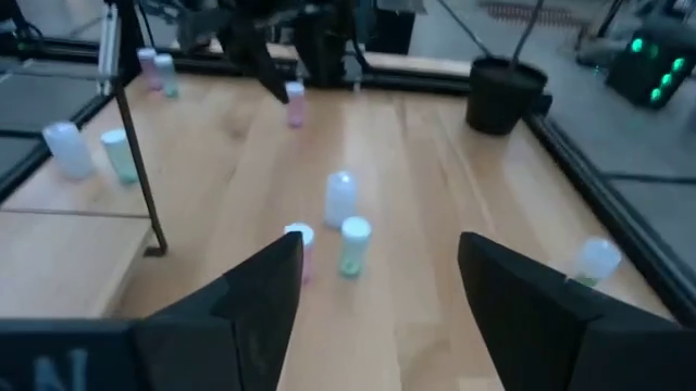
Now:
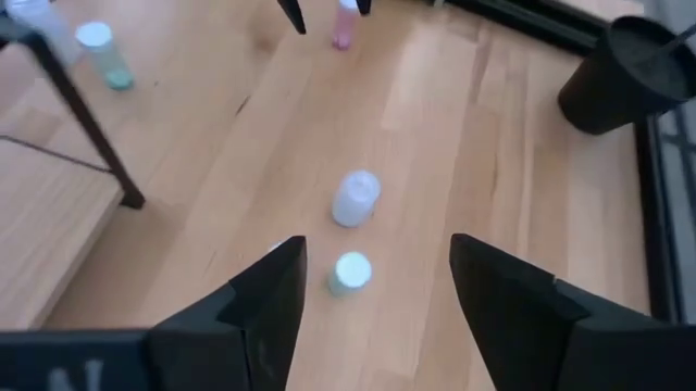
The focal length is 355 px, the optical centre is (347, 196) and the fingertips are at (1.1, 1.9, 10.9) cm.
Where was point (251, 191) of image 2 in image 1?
[253, 225]
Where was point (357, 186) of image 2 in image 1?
[338, 181]
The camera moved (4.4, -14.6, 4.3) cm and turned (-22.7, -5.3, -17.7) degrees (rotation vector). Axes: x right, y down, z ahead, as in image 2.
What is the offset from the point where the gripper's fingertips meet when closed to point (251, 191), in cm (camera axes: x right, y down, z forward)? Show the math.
Same point in image 1: (253, 225)
Lens distortion: small
Corrected for the turn = (253, 225) rotated by (22.7, 5.3, 17.7) degrees = (300, 57)
Disparity in y = 57 - 191 = -134 px
Pixels from centre = 57 - 196 = -139 px
Depth = (focal length * move down - pixels from centre * move ahead) / disparity = (355 * (-14.6) - (-139) * 4.3) / (-134) = (-5183 - (-597.7)) / (-134) = -4585.3 / (-134) = 34.2 cm
Right of the camera = (x - centre x) * depth / focal length = (251 - 347) * 34.2 / 355 = -9.2 cm
Down from the camera = (y - centre y) * depth / focal length = (191 - 196) * 34.2 / 355 = -0.5 cm
Offset = (right, down, depth) - fingertips = (-9.2, -0.5, 34.2) - (1.1, 1.9, 10.9) = (-10.3, -2.4, 23.3) cm
If I closed now, would that point be between the fingertips? no
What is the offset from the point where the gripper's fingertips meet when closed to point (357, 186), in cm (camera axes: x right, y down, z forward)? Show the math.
Same point in image 1: (338, 181)
Lens distortion: small
Corrected for the turn = (338, 181) rotated by (22.7, 5.3, 17.7) degrees = (400, 35)
Disparity in y = 35 - 186 = -151 px
Pixels from centre = 35 - 196 = -161 px
Depth = (focal length * move down - pixels from centre * move ahead) / disparity = (355 * (-14.6) - (-161) * 4.3) / (-151) = (-5183 - (-692.3)) / (-151) = -4490.7 / (-151) = 29.7 cm
Right of the camera = (x - centre x) * depth / focal length = (357 - 347) * 29.7 / 355 = 0.8 cm
Down from the camera = (y - centre y) * depth / focal length = (186 - 196) * 29.7 / 355 = -0.8 cm
Offset = (right, down, depth) - fingertips = (0.8, -0.8, 29.7) - (1.1, 1.9, 10.9) = (-0.3, -2.7, 18.8) cm
If I closed now, would that point be between the fingertips? no
